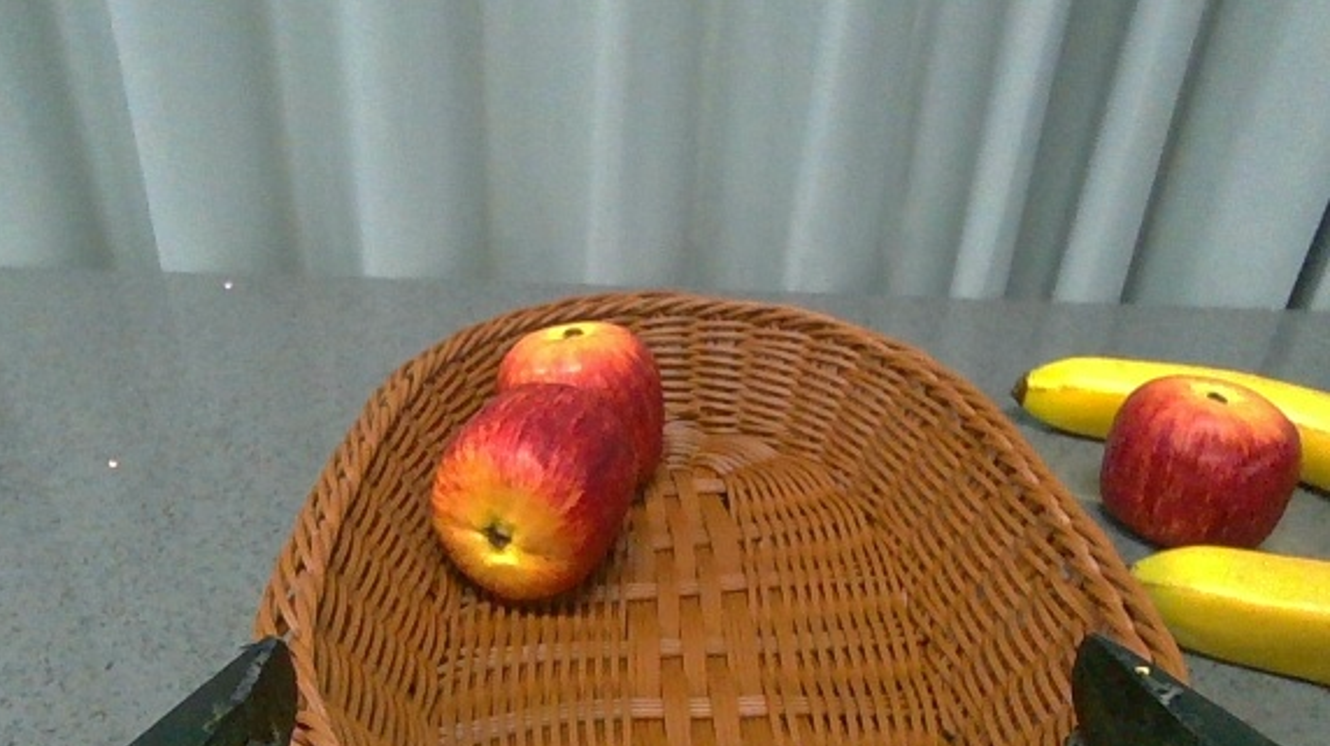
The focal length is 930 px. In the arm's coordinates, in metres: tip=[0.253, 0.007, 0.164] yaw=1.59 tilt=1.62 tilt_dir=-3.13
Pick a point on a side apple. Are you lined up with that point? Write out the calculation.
Side apple: at (531, 491)
Spot straight below the gripper: below the picture
Gap right in the picture ≈ -0.024 m
Gap up in the picture ≈ 0.176 m
Picture right, in the arm's axes = (cos(yaw), sin(yaw)) = (cos(1.59), sin(1.59)) = (-0.019, 1.000)
Picture up, in the arm's axes = (-sin(yaw), cos(yaw)) = (-1.000, -0.019)
Move = gap right × picture right + gap up × picture up = -0.024 × (-0.019, 1.000) + 0.176 × (-1.000, -0.019) = (-0.176, -0.027) m
New position = tip + move = (0.253, 0.007) + (-0.176, -0.027) = (0.077, -0.020) m
Length of the move = √((-0.176)² + (-0.027)²) = 0.178 m
Lined up (within 0.02 m)? 0.178 ≥ 0.02, so no
